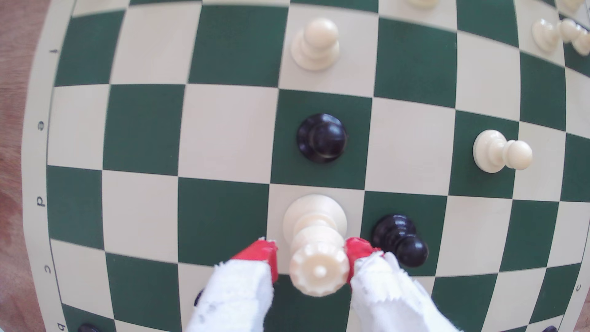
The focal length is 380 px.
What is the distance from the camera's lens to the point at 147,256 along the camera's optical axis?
145 mm

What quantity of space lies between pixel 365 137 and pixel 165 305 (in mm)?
112

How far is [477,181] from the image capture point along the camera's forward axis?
151 mm

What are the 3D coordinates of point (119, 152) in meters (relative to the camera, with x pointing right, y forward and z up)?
(-0.079, 0.140, 0.009)

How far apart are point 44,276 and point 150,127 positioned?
0.346 ft

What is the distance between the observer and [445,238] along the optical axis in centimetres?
15.3

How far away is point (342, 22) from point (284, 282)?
108 millimetres

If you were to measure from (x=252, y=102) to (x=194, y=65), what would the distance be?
2.9 cm

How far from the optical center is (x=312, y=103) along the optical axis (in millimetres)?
144

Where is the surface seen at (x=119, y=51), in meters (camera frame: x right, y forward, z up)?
(-0.082, 0.136, 0.053)

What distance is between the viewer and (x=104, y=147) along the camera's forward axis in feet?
0.456

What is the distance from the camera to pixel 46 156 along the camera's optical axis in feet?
0.449

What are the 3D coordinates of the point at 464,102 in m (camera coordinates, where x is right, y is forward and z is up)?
(0.066, 0.148, 0.030)

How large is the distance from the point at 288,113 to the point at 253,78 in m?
0.020

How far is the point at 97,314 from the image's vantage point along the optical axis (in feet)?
0.478

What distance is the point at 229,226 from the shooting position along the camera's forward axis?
0.478 feet

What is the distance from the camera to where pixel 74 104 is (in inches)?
5.35

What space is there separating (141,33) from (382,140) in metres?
0.111
